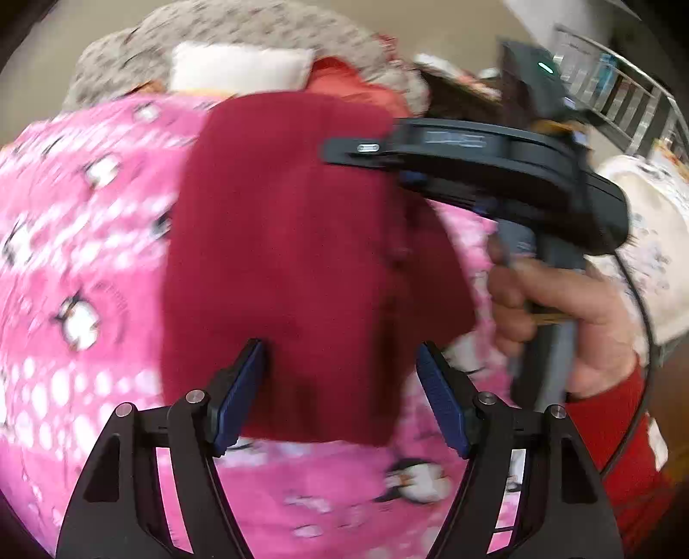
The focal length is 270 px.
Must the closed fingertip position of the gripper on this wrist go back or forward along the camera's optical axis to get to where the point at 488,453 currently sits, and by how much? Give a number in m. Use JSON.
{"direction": "back", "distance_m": 0.082}

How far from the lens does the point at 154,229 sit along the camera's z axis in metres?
0.17

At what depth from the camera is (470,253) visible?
291mm

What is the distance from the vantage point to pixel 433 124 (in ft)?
0.29

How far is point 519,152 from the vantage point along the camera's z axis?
0.07 metres

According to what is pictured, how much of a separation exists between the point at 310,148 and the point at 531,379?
189 millimetres

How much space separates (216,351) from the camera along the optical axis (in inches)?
4.62

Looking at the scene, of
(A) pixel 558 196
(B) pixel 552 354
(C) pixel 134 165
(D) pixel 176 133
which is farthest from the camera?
(D) pixel 176 133

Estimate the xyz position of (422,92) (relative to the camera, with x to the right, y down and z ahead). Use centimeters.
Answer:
(33.8, -78.4, 86.1)

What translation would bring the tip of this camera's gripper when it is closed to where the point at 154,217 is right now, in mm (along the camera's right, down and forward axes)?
(-145, -84, 35)

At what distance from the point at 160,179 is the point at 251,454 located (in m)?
0.21

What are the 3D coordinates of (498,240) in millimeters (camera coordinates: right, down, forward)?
(85, -22, 123)

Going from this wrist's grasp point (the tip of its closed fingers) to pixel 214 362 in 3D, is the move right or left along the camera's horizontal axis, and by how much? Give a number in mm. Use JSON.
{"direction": "left", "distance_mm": 62}

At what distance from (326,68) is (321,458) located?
95.0cm

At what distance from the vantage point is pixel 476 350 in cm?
20.9

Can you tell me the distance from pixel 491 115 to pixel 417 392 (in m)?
1.13

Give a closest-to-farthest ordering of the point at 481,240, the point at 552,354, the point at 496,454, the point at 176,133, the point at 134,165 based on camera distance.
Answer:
the point at 496,454
the point at 552,354
the point at 134,165
the point at 176,133
the point at 481,240

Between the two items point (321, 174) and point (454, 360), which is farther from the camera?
point (454, 360)

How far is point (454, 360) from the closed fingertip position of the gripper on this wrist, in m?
0.12

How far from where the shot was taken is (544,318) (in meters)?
0.11

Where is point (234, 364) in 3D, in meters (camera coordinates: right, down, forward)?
(-0.040, 0.032, 0.091)

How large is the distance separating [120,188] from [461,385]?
10.13 inches

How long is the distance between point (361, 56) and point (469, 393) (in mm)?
1027

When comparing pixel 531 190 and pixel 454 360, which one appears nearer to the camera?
pixel 531 190

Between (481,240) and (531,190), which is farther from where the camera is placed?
(481,240)

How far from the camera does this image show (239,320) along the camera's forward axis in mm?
121

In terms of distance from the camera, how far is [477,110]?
2.773ft
